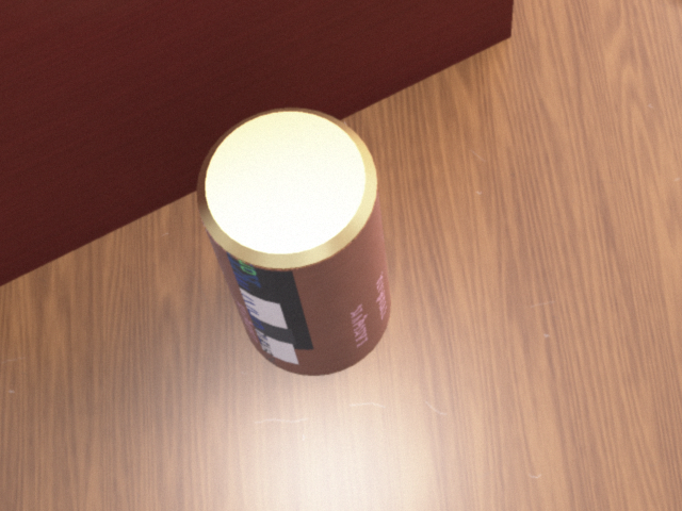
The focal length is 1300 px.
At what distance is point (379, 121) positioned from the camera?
619 mm

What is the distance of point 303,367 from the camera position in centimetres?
55.6

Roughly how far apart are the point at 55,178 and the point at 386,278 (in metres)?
0.145

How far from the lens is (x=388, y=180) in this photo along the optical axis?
60.6cm

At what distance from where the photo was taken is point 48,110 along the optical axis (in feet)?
1.668

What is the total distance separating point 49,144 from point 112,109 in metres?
0.029

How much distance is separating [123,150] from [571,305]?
20.6 centimetres

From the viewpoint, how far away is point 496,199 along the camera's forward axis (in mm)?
597

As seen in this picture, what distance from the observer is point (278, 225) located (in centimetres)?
46.4

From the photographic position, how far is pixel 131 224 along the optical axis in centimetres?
60.7

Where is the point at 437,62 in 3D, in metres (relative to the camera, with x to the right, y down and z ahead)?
(0.046, -0.092, 0.620)

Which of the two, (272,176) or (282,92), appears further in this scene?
(282,92)

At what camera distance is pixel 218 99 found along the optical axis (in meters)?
0.558

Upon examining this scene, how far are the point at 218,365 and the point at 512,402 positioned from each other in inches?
5.07

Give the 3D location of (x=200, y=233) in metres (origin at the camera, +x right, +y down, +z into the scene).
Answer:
(-0.065, -0.010, 0.602)

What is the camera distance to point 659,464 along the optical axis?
0.540 meters

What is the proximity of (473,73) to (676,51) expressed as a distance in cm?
9.7

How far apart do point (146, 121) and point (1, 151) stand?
6.2 cm

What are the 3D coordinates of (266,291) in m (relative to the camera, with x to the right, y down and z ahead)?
(-0.027, 0.013, 0.483)
